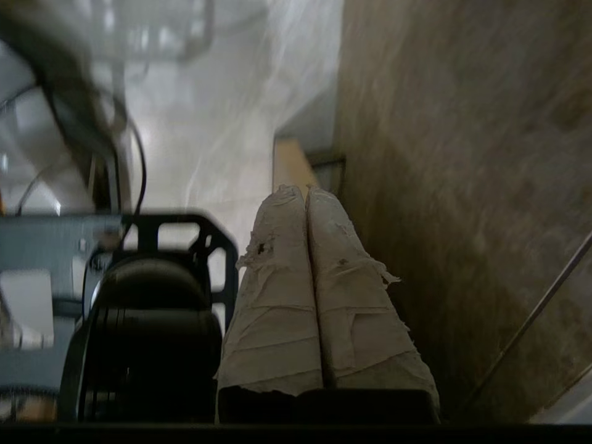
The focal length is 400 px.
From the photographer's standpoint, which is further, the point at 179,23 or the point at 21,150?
the point at 179,23

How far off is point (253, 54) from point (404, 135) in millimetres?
293

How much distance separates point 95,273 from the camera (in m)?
0.29

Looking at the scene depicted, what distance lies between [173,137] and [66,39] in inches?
8.66

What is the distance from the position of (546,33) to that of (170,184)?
633 mm

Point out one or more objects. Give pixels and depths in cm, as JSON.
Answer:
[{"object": "brown wood-grain panel", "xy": [489, 155], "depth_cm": 39.3}]

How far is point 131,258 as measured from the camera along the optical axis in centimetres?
29.2

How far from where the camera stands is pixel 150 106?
2.151ft

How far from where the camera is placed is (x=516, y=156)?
0.36 metres

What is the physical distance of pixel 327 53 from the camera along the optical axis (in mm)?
690

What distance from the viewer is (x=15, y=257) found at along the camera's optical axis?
27.2 cm

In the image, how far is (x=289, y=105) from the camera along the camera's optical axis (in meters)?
0.73

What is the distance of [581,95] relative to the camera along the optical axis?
29.3 cm

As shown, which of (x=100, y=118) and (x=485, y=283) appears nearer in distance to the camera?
(x=485, y=283)

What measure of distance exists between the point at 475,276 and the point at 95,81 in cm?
61.2

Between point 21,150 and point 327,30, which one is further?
point 327,30

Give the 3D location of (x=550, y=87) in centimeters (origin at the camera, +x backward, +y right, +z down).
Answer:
(-31.6, 19.6, -10.4)

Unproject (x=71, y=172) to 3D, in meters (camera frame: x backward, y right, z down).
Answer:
(-0.462, -0.276, -0.060)
